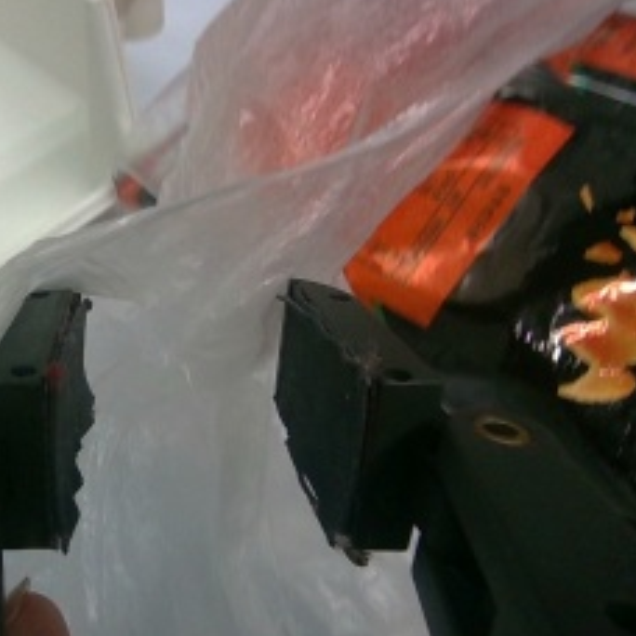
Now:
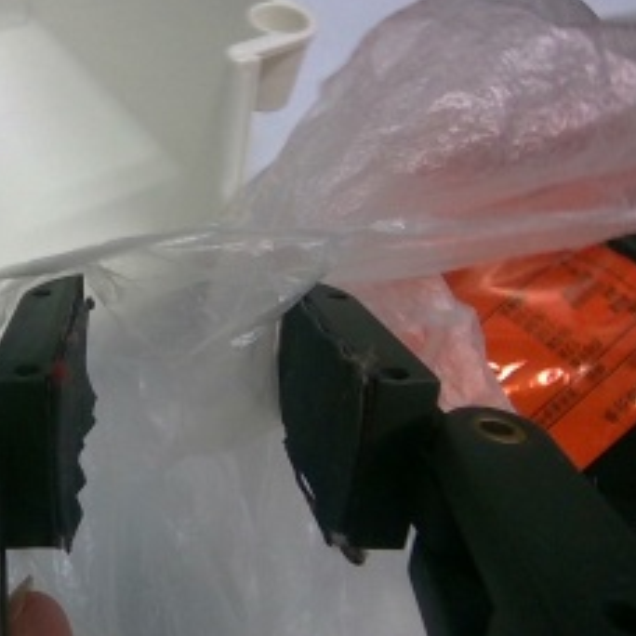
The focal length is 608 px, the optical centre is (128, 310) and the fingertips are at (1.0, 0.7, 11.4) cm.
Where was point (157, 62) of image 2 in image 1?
[54, 20]
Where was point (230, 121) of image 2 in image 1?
[104, 56]
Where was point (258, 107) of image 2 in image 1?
[127, 36]
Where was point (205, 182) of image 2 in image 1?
[103, 116]
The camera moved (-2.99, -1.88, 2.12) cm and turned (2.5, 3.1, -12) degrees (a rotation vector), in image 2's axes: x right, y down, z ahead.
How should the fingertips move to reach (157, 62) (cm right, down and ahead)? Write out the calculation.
In image 1: (54, 20)
Lens distortion: small
Without the rotation = (54, 20) rotated by (-2.5, -3.1, 12) degrees = (81, 38)
Shift in x = 81 − 157 = -76 px
Pixels from centre = 81 − 128 = -47 px
Depth = (focal length × move right − pixels from centre × move ahead) ÷ shift = (608 × (-2.99) − (-47) × 2.12) ÷ (-76) = (-1817.92 − (-99.64)) ÷ (-76) = -1718.28 ÷ (-76) = 22.6 cm
Right of the camera = (x − centre x) × depth ÷ focal length = (157 − 128) × 22.6 ÷ 608 = 1.1 cm
Down from the camera = (y − centre y) × depth ÷ focal length = (62 − 310) × 22.6 ÷ 608 = -9.2 cm
Offset = (right, down, depth) − fingertips = (1.1, -9.2, 22.6) − (1.0, 0.7, 11.4) = (0.1, -9.9, 11.2) cm
Between the fingers? no
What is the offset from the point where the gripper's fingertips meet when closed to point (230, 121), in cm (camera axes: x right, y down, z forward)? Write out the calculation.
In image 1: (104, 56)
Lens distortion: small
Without the rotation = (104, 56) rotated by (-2.5, -3.1, 12) degrees = (122, 83)
Shift in x = 122 − 230 = -108 px
Pixels from centre = 122 − 128 = -6 px
Depth = (focal length × move right − pixels from centre × move ahead) ÷ shift = (608 × (-2.99) − (-6) × 2.12) ÷ (-108) = (-1817.92 − (-12.72)) ÷ (-108) = -1805.2 ÷ (-108) = 16.7 cm
Right of the camera = (x − centre x) × depth ÷ focal length = (230 − 128) × 16.7 ÷ 608 = 2.8 cm
Down from the camera = (y − centre y) × depth ÷ focal length = (121 − 310) × 16.7 ÷ 608 = -5.2 cm
Offset = (right, down, depth) − fingertips = (2.8, -5.2, 16.7) − (1.0, 0.7, 11.4) = (1.8, -5.9, 5.3) cm
Between the fingers? no
